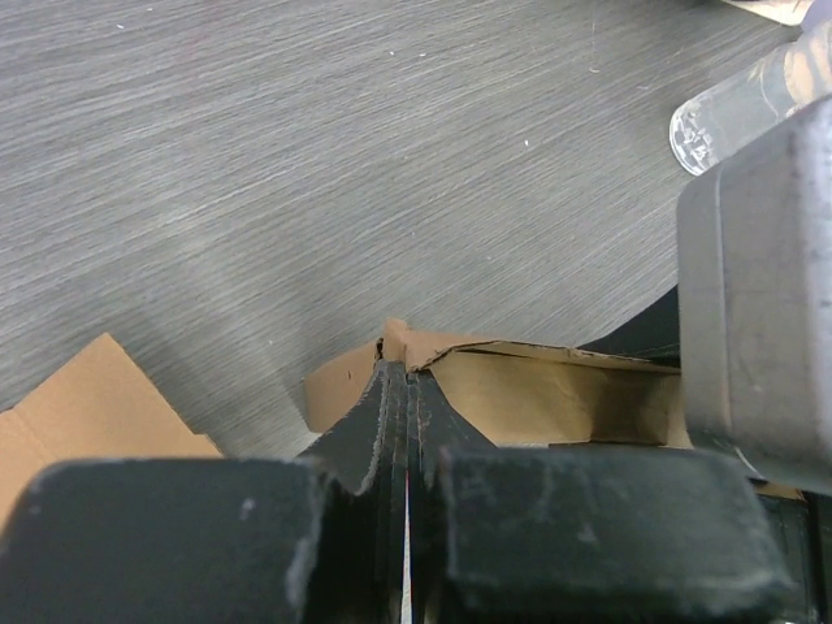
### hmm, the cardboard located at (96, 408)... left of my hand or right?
left

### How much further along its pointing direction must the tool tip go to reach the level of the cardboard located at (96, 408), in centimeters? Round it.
3

